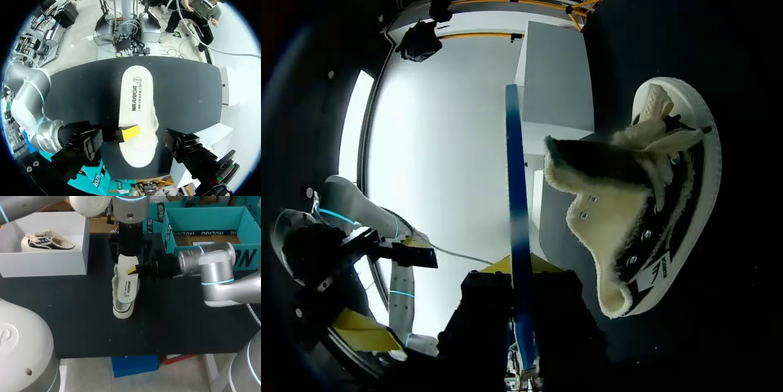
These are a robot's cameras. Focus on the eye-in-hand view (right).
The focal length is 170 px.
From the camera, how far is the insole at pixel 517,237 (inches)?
3 in

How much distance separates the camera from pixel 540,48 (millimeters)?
262 mm

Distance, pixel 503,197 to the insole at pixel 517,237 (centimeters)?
150 cm

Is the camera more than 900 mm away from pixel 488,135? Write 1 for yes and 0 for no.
1

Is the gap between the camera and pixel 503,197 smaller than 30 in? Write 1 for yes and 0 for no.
0

